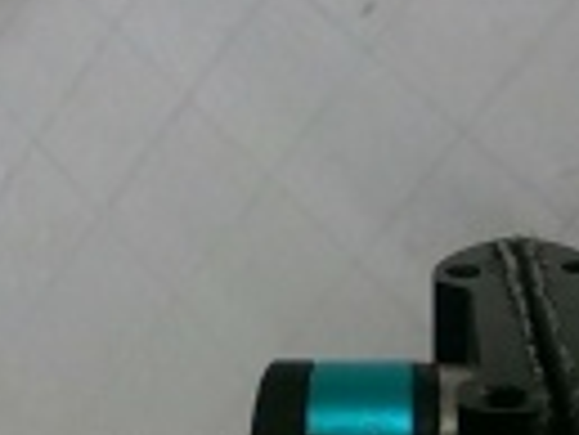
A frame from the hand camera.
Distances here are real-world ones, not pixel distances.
- Let me check the distance from point (249, 132) to point (24, 11).
- ~5.1 cm
- Give the depth of point (302, 329) relative to the camera.
- ~14.0 cm
- If I drew a straight line from point (154, 334) to point (531, 347), how long would it be?
- ~8.3 cm
- How far away does point (154, 334) sit from the point where this was shot?
- ~15.3 cm
- From the viewpoint of this shot, is point (24, 11) under 8 cm away? Yes or no?
- no
- Ranking point (531, 347) and point (127, 226) by distance from the camera, which comes out farther?
- point (127, 226)
